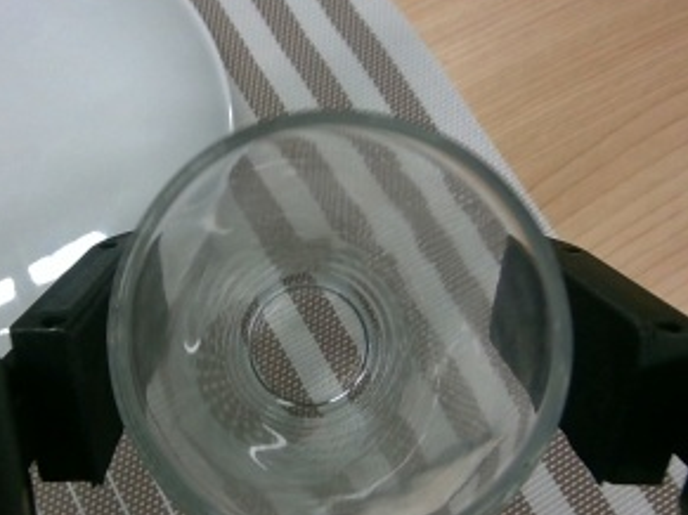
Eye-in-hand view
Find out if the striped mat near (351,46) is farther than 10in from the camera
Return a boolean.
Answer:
False
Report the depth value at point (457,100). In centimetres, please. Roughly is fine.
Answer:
20cm
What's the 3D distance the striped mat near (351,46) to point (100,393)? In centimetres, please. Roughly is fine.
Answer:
17cm
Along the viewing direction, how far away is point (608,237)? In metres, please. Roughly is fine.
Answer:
0.19m
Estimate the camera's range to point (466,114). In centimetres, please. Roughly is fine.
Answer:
20cm
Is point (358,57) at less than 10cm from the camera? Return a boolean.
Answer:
False
